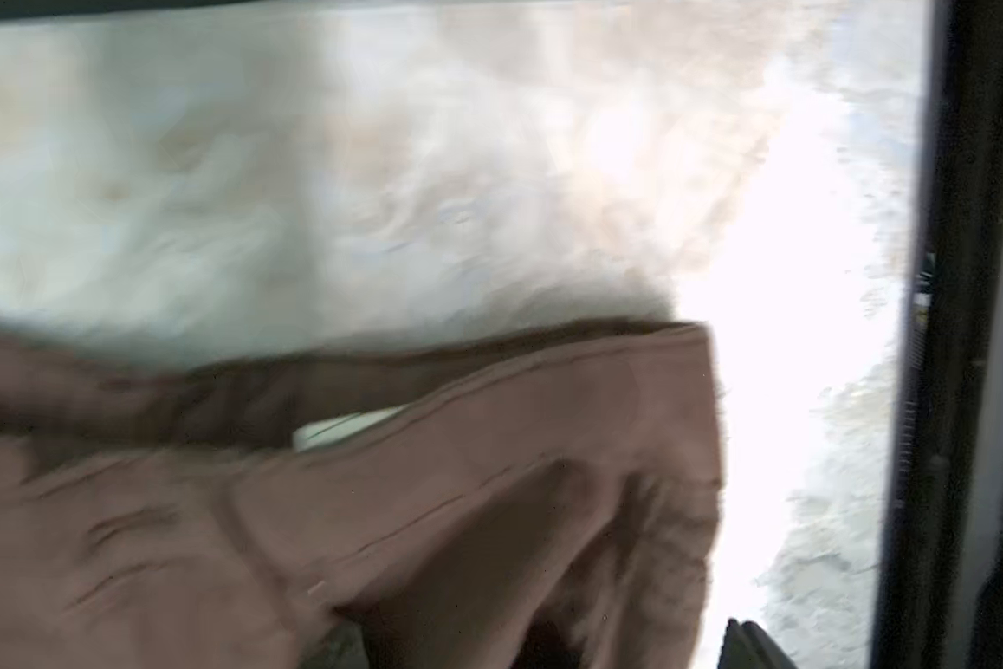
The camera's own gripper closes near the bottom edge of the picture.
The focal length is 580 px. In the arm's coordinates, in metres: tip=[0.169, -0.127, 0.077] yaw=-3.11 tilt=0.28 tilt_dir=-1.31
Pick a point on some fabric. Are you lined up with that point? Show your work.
Fabric: pixel (24, 558)
Spot straight below the gripper: (549, 483)
Gap right in the image ≈ -0.140 m
Gap up in the image ≈ -0.020 m
Image right, in the arm's axes = (cos(yaw), sin(yaw)) = (cos(-3.11), sin(-3.11)) = (-1.000, -0.032)
Image up, in the arm's axes = (-sin(yaw), cos(yaw)) = (0.032, -1.000)
Move = gap right × image right + gap up × image up = -0.140 × (-1.000, -0.032) + (-0.020) × (0.032, -1.000) = (0.139, 0.024) m
New position = tip + move = (0.169, -0.127) + (0.139, 0.024) = (0.308, -0.103) m
Distance to move = √(0.139² + 0.024²) = 0.141 m
Lined up (within 0.02 m)? 0.141 ≥ 0.02, so no
